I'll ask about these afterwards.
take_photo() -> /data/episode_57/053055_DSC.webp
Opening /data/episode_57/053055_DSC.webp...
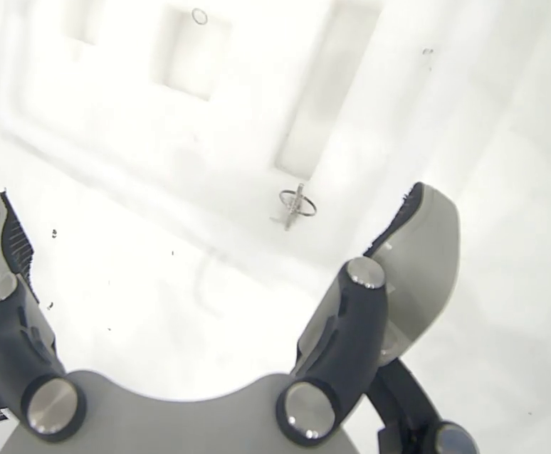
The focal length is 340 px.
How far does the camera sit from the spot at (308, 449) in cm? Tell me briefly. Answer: Its depth is about 6.4 centimetres.
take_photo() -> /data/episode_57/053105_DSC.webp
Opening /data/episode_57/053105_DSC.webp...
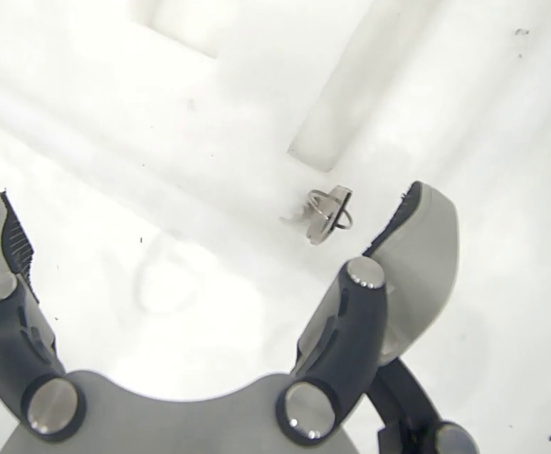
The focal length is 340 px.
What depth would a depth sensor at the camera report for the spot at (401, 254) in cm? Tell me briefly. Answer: The spot at (401, 254) sits about 9.3 centimetres away.
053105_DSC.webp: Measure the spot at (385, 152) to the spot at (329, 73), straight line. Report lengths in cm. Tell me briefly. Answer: It comes to 4.0 centimetres.
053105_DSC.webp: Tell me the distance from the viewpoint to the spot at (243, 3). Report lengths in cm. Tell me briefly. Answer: Approximately 13.2 centimetres.
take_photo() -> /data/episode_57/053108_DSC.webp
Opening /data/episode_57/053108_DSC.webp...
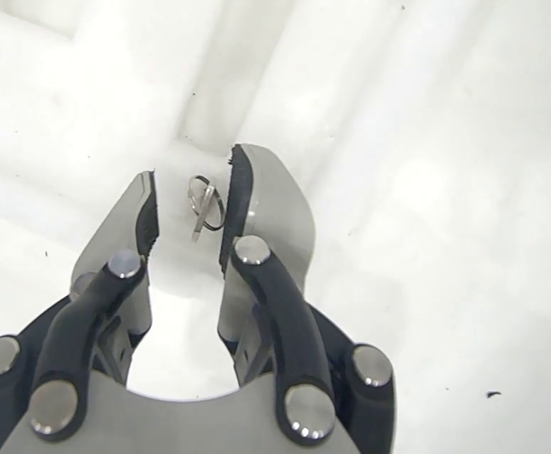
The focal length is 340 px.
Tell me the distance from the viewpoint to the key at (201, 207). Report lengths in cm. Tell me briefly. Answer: The key at (201, 207) sits about 16.6 centimetres away.
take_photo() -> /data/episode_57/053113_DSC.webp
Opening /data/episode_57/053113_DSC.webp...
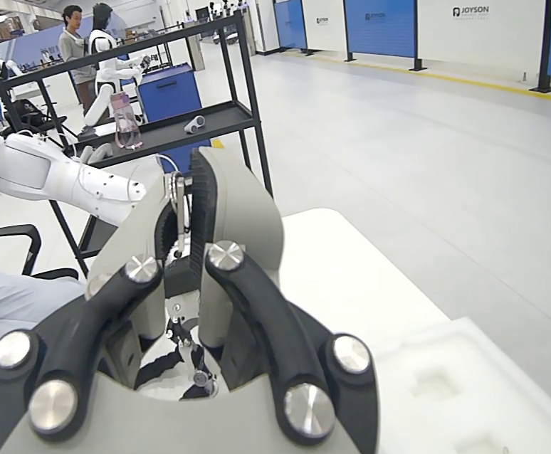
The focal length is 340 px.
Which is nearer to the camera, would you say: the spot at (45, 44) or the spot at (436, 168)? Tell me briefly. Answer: the spot at (436, 168)
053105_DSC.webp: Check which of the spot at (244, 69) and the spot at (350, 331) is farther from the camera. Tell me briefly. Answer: The more distant is the spot at (244, 69).
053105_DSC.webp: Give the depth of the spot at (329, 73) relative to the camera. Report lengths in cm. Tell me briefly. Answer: That's 14.1 centimetres.
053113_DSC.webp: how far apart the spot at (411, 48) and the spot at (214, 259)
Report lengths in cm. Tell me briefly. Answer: 463.6 centimetres
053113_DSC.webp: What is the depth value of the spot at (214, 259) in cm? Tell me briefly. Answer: The camera is 8.9 centimetres from the spot at (214, 259).
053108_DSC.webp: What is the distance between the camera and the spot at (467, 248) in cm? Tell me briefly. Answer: It's about 18.6 centimetres away.
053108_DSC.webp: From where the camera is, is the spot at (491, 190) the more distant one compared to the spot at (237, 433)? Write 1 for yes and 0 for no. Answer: 1
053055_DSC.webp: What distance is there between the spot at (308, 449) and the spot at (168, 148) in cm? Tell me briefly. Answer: ~18.2 centimetres
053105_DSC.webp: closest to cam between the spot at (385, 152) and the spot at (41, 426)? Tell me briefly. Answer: The spot at (41, 426) sits closer.
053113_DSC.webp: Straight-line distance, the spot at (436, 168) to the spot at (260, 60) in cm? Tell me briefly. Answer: Estimated: 472.5 centimetres.
